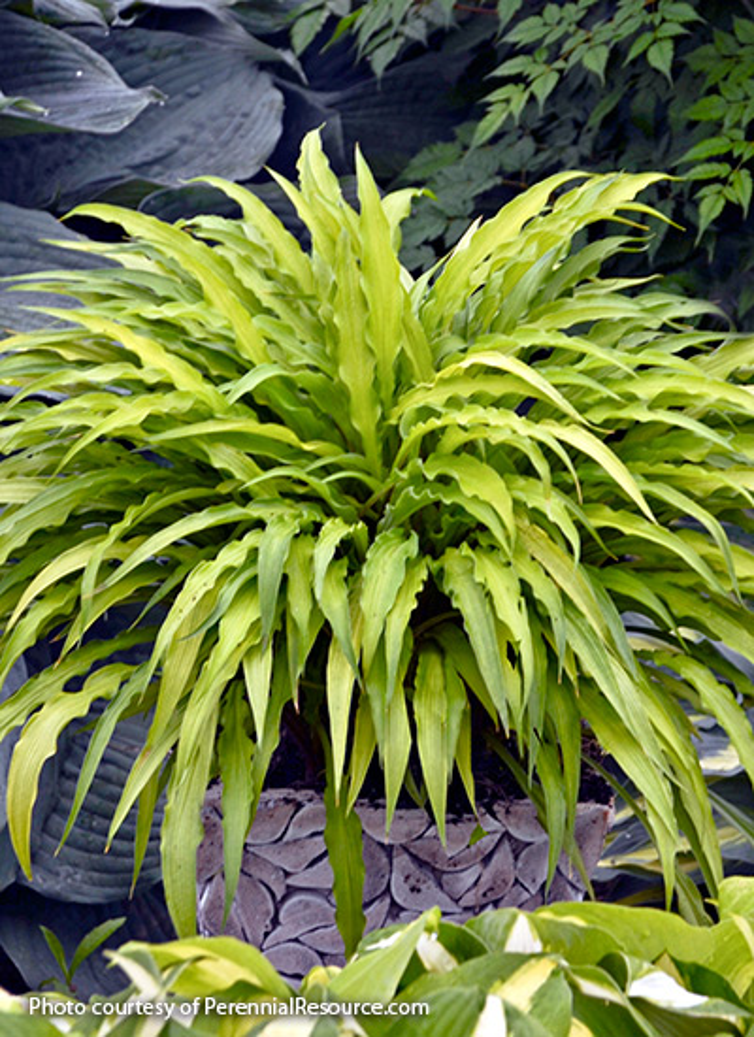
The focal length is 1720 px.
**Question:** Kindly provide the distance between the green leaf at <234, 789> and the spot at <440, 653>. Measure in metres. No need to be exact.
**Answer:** 0.2 m

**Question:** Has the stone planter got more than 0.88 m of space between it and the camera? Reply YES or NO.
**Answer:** YES

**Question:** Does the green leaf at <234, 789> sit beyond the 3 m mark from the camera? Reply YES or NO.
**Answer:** NO

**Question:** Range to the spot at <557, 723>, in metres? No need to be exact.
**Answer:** 1.2 m

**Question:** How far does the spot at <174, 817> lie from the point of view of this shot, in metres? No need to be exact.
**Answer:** 1.2 m

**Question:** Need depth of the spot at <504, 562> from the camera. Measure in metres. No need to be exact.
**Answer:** 1.2 m

